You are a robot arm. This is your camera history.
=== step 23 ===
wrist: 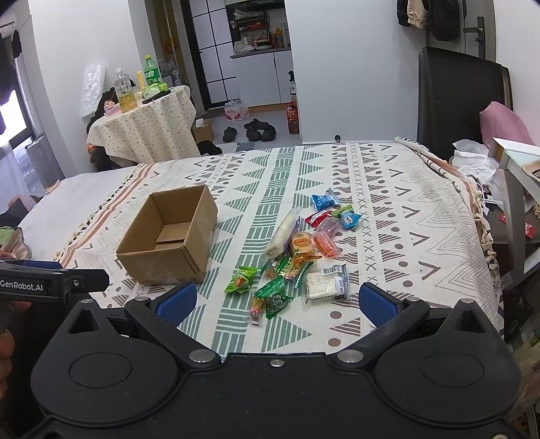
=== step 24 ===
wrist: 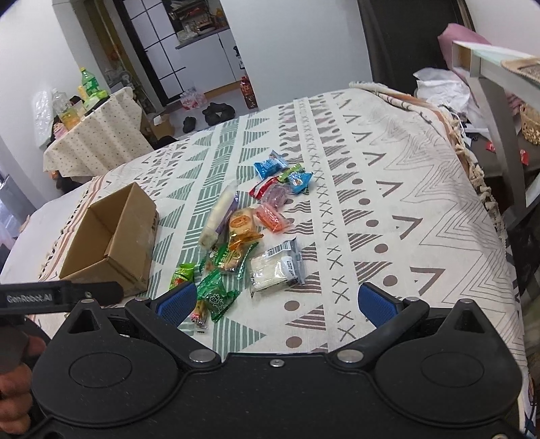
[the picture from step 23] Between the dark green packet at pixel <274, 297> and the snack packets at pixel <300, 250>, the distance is 9.6 centimetres.
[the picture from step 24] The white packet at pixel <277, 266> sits 30.6 centimetres from the camera.
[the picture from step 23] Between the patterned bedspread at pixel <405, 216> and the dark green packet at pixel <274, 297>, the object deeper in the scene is the patterned bedspread.
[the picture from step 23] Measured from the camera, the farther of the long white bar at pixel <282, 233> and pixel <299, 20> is pixel <299, 20>.
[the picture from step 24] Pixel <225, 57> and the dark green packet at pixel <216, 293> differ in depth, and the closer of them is the dark green packet at pixel <216, 293>.
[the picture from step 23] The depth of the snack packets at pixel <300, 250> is 42.1 centimetres.
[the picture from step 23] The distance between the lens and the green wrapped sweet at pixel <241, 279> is 41.4 centimetres.
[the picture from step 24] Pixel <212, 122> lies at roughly 192.6 centimetres from the camera.
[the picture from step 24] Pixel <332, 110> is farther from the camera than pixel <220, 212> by 21.0 centimetres.
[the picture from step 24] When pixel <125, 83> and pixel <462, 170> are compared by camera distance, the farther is pixel <125, 83>.
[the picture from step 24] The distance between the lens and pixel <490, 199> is 31.6 centimetres.
